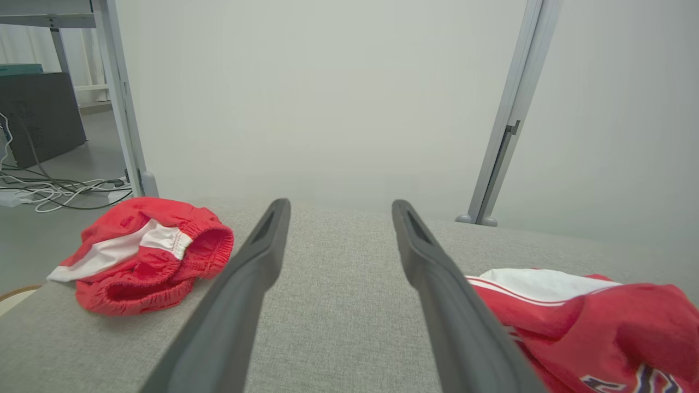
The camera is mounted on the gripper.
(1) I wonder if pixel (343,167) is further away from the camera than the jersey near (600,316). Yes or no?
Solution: yes
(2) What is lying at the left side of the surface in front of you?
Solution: It is a crumpled red and white piece of clothing with gathered, elastic-looking edges.
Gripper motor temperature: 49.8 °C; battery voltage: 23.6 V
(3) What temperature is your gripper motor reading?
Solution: My gripper motor is reading 49.8 °C.
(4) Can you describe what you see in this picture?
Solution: My two grey gripper fingers reach over a grey fabric-like surface with a crumpled red and white garment on each side, in front of a pale panel with metal frame posts, with a dark box and tangled cables in the background on the left.
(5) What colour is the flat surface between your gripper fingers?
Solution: The surface between my gripper fingers is grey.
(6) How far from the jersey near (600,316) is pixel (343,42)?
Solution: The distance is about 63.8cm.
